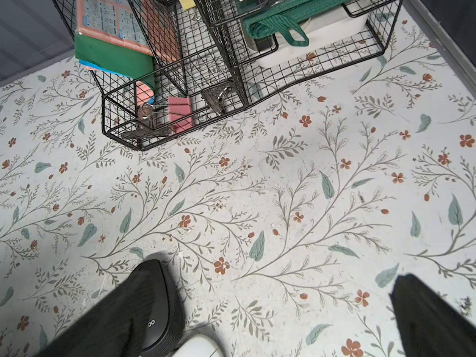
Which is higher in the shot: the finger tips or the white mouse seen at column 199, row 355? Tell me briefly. In the shot, the finger tips appear higher than the white mouse seen at column 199, row 355.
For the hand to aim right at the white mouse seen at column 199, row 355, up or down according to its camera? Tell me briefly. Down, toward the white mouse seen at column 199, row 355.
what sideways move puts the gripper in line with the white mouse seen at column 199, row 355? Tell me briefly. Just about 8.2 cm to the left.
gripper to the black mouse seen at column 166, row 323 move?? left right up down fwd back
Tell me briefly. 12.3 cm to the left, 20.5 cm down and 10.4 cm forward.
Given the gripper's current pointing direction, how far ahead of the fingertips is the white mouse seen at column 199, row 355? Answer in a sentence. That'd be 8.4 cm.
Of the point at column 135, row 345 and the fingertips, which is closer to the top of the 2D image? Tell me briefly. The fingertips are nearer the top of the 2D image than the point at column 135, row 345.
